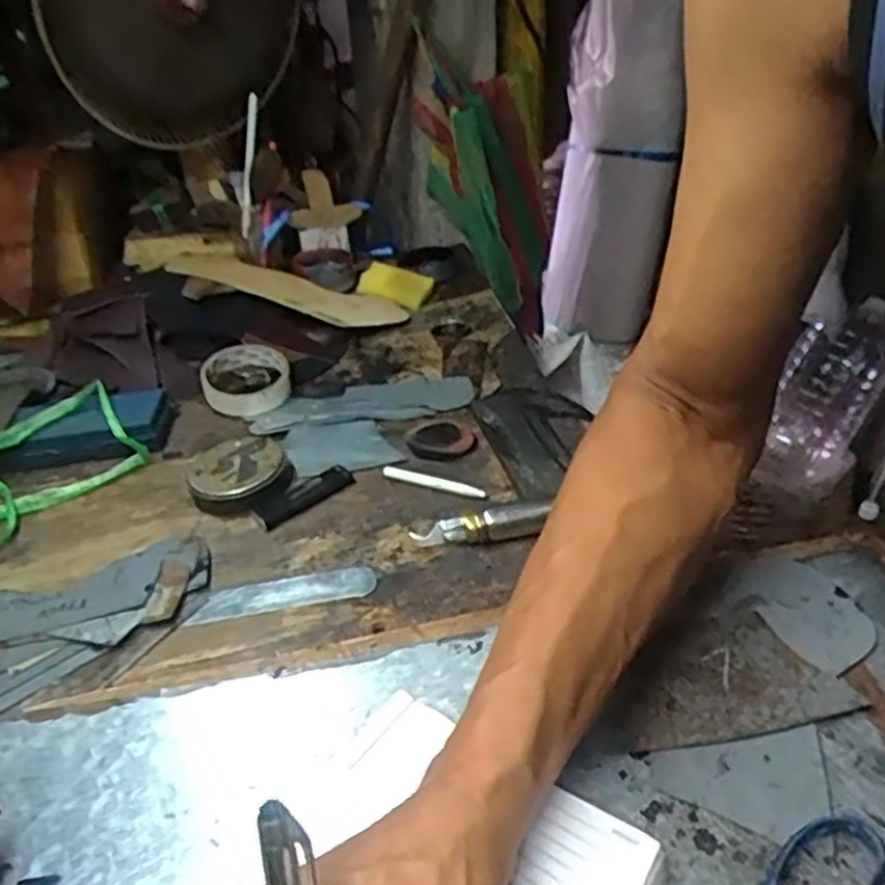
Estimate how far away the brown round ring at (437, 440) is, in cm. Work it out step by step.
Edge pixels: (405, 441), (477, 441)
Physical size ≈ 6.0 cm
Size in the image = 477 - 405 = 72 px
Focal length ≈ 760 px
Depth = focal length × physical size / size in the image = 760 × 6.0 / 72 = 63.3 cm
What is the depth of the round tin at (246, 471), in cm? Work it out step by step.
Edge pixels: (191, 497), (285, 450)
Physical size ≈ 8.3 cm
Size in the image = √((285 - 191)² + (497 - 450)²) = 105 px
Depth = focal length × physical size / size in the image = 760 × 8.3 / 105 = 60.1 cm
